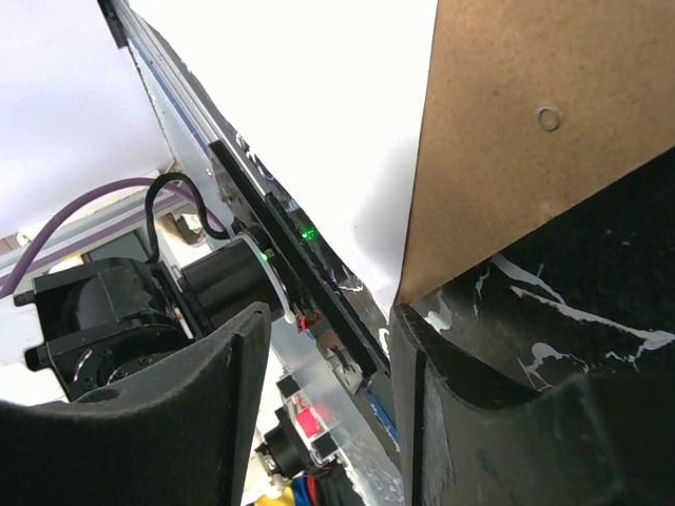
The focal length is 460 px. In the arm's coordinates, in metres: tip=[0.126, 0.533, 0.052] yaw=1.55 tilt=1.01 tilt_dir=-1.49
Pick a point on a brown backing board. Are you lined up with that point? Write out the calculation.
Brown backing board: pixel (643, 67)
Going straight down, the gripper lands at: (385, 279)
Gap right in the picture ≈ 0.042 m
Gap up in the picture ≈ 0.102 m
Picture right, in the arm's axes = (cos(yaw), sin(yaw)) = (cos(1.55), sin(1.55)) = (0.021, 1.000)
Picture up, in the arm's axes = (-sin(yaw), cos(yaw)) = (-1.000, 0.021)
Move = gap right * picture right + gap up * picture up = 0.042 * (0.021, 1.000) + 0.102 * (-1.000, 0.021) = (-0.101, 0.044) m
Goal = tip + move = (0.126, 0.533) + (-0.101, 0.044) = (0.025, 0.577) m
Distance to move = sqrt((-0.101)^2 + 0.044^2) = 0.110 m
Lined up (within 0.02 m)? 0.110 >= 0.02, so no
